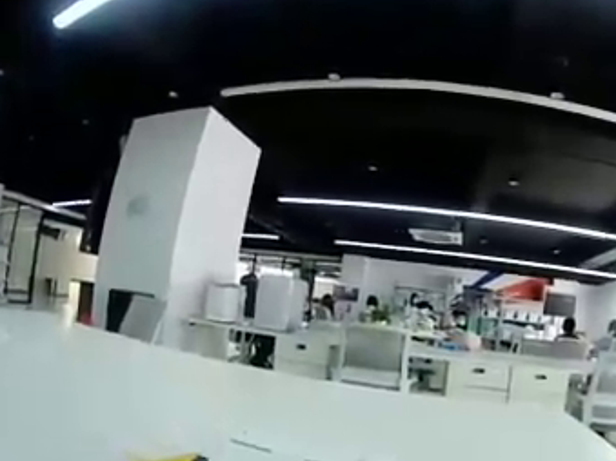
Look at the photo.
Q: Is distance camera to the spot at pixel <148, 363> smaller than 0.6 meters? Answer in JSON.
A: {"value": false}
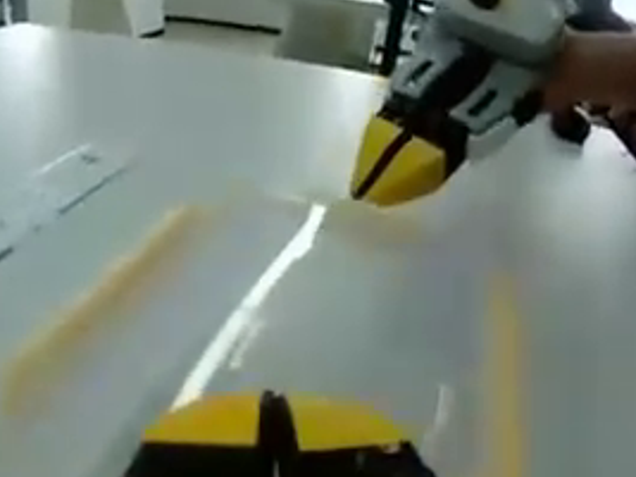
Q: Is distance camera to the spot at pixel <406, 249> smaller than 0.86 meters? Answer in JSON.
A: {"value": true}
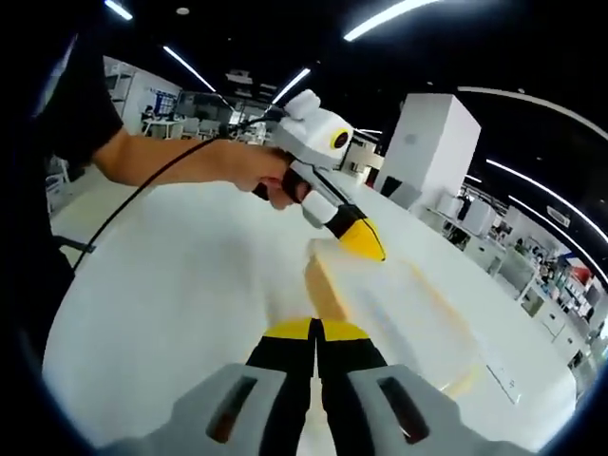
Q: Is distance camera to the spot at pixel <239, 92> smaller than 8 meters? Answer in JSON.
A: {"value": true}
